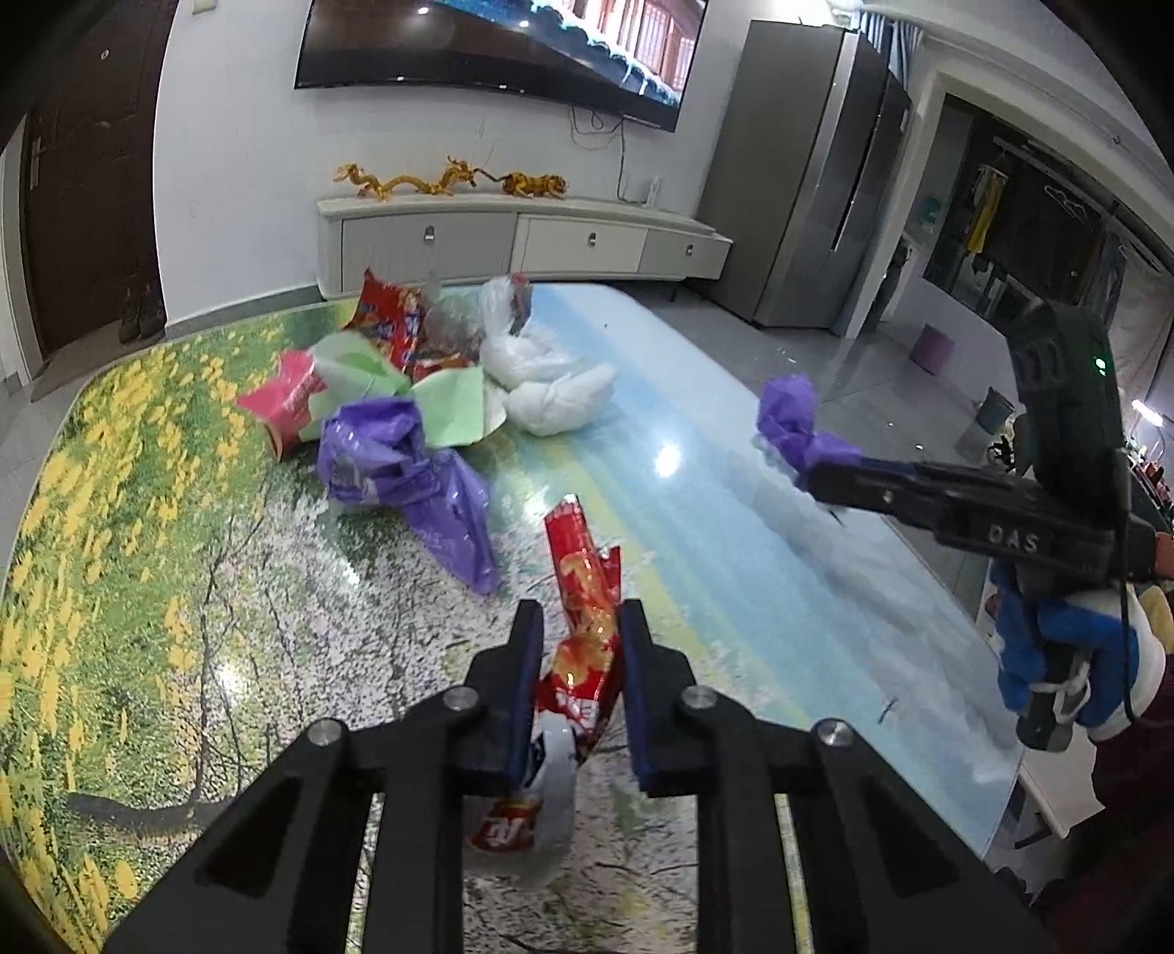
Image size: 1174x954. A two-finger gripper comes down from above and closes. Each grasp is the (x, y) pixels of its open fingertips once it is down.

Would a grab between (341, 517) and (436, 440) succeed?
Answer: Yes

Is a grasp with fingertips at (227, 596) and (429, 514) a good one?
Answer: No

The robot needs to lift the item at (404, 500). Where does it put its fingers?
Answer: [[370, 519], [437, 444]]

